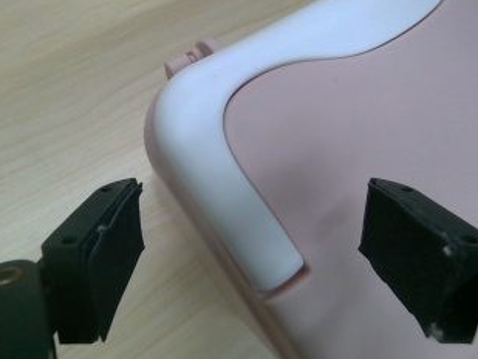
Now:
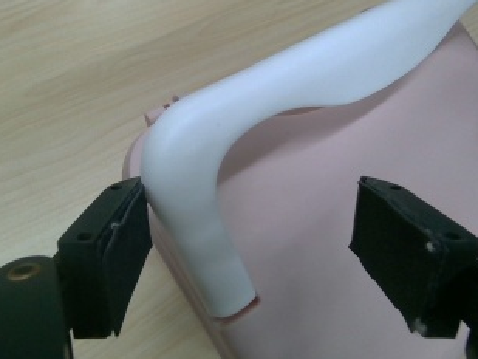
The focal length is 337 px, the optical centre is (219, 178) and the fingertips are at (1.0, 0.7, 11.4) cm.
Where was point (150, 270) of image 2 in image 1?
[169, 236]
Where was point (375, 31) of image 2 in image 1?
out of view
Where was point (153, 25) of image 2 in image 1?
out of view
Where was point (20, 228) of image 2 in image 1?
[29, 198]
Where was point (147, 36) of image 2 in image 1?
out of view
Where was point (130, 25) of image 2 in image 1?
out of view
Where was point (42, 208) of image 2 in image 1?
[51, 176]
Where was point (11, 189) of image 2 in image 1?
[16, 157]
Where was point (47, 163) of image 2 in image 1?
[52, 127]
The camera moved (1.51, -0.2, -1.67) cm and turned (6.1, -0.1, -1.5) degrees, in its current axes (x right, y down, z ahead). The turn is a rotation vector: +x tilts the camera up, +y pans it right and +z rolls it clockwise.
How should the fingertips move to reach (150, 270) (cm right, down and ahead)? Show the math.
In image 1: (169, 236)
Lens distortion: small
Corrected for the turn = (169, 236) rotated by (-6.1, 0.1, 1.5) degrees = (166, 272)
Shift in x = 166 - 150 = 16 px
Pixels from centre = 166 - 219 = -53 px
Depth = (focal length × move right - pixels from centre × move ahead) / shift = (337 × 1.51 - (-53) × (-1.67)) / 16 = (508.87 - 88.51) / 16 = 420.36 / 16 = 26.3 cm
Right of the camera = (x - centre x) × depth / focal length = (150 - 219) × 26.3 / 337 = -5.4 cm
Down from the camera = (y - centre y) × depth / focal length = (270 - 178) × 26.3 / 337 = 7.2 cm
From the fingertips = (right, down, depth) - fingertips = (-5.4, 7.2, 26.3) - (1.0, 0.7, 11.4) = (-6.4, 6.5, 14.9) cm
Between the fingers? no
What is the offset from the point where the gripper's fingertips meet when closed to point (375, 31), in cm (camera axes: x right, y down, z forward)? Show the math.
In image 1: out of view, so can't triangulate
Depth by eye ≈ 12.1 cm
Right of the camera = (x - centre x) × depth / focal length = (375 - 219) × 12.1 / 337 = 5.6 cm
Down from the camera = (y - centre y) × depth / focal length = (31 - 178) × 12.1 / 337 = -5.3 cm
From the fingertips = (right, down, depth) - fingertips = (5.6, -5.3, 12.1) - (1.0, 0.7, 11.4) = (4.6, -6.0, 0.7) cm
Between the fingers? no
